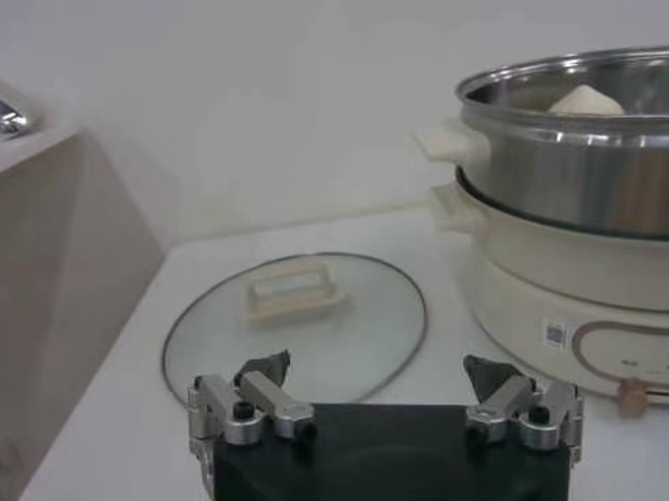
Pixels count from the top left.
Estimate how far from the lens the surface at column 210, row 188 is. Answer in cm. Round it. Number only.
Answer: 71
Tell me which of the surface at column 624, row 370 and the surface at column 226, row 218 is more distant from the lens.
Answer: surface at column 226, row 218
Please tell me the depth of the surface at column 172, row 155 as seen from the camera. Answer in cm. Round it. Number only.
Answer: 68
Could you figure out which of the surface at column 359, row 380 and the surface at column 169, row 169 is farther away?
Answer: surface at column 169, row 169
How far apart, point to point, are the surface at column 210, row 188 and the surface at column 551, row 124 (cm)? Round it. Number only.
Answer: 54
